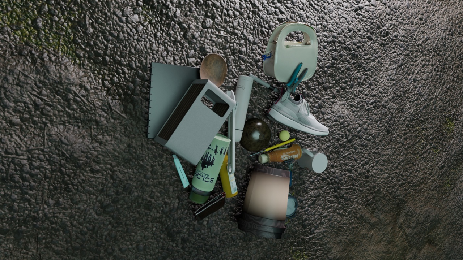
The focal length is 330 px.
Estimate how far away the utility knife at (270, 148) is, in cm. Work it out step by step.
Edge pixels: (249, 156), (295, 139)
Real size parallel to the image plane ≈ 18.0 cm
Size in the image = sqrt((295 - 249)^2 + (156 - 139)^2) = 49 px
Distance from the camera = focal length * real size / size in the image = 330 * 18.0 / 49 = 121.2 cm
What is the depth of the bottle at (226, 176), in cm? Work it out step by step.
Edge pixels: (225, 154), (235, 195)
Real size parallel to the image plane ≈ 14.4 cm
Size in the image = sqrt((235 - 225)^2 + (195 - 154)^2) = 42 px
Distance from the camera = focal length * real size / size in the image = 330 * 14.4 / 42 = 113.1 cm
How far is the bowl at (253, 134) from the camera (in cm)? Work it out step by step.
Edge pixels: (255, 117), (255, 151)
Real size parallel to the image plane ≈ 12.0 cm
Size in the image = 151 - 117 = 34 px
Distance from the camera = focal length * real size / size in the image = 330 * 12.0 / 34 = 116.5 cm
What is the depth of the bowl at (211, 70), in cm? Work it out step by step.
Edge pixels: (215, 53), (203, 79)
Real size parallel to the image plane ≈ 9.4 cm
Size in the image = sqrt((215 - 203)^2 + (79 - 53)^2) = 29 px
Distance from the camera = focal length * real size / size in the image = 330 * 9.4 / 29 = 107.0 cm
